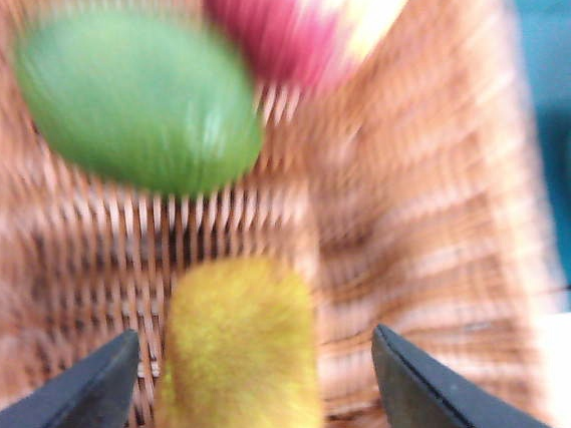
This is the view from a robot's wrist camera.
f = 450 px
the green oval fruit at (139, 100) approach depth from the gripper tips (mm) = 38
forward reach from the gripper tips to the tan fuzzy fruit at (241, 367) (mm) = 10
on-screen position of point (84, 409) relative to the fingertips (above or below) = below
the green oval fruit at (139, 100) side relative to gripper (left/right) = left
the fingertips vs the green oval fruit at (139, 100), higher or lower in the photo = lower
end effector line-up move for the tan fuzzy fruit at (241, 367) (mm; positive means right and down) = [-6, +16]
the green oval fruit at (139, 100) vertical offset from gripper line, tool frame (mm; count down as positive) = -60
